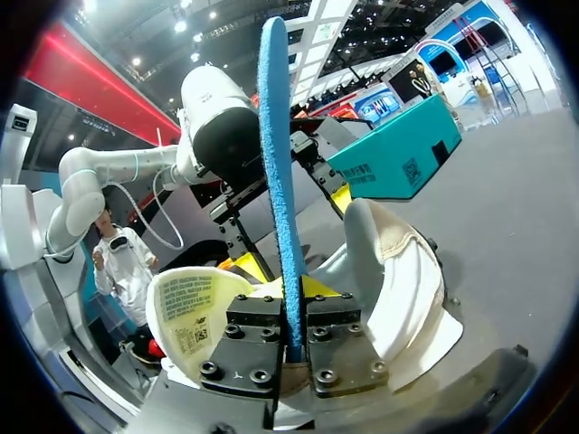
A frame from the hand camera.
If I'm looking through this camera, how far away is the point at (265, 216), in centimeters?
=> The camera is separated from the point at (265, 216) by 256.4 cm.
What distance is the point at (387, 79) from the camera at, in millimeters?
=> Relative to the camera, the point at (387, 79) sits at a depth of 5564 mm.
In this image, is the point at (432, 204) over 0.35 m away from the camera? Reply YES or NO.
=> NO
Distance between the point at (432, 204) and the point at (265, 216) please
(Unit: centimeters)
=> The distance from the point at (432, 204) to the point at (265, 216) is 239.0 cm.
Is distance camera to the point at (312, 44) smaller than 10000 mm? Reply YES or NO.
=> YES
